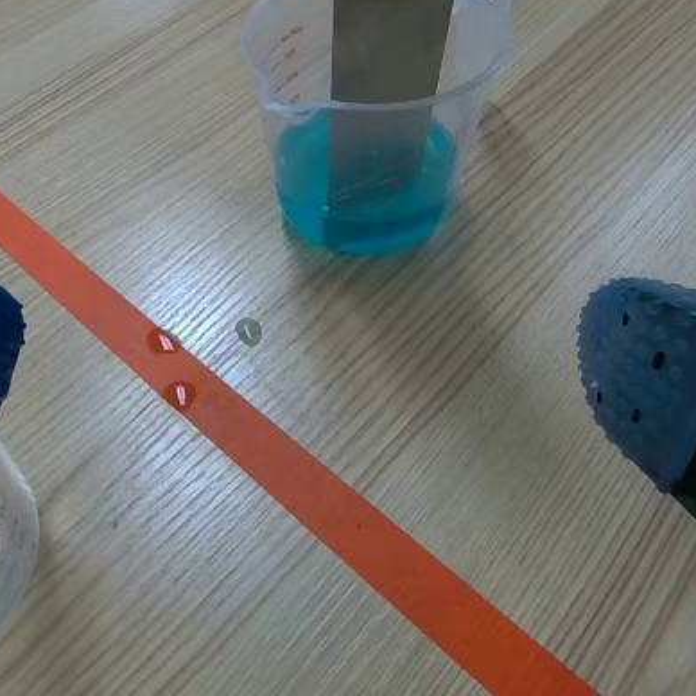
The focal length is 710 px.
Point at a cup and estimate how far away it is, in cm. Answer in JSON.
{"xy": [406, 156], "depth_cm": 24.7}
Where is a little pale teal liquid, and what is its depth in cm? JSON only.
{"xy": [393, 212], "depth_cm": 27.0}
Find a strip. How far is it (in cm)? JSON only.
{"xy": [413, 580], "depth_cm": 21.2}
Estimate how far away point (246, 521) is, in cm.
22.9
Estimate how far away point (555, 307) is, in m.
0.269
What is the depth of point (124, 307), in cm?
28.8
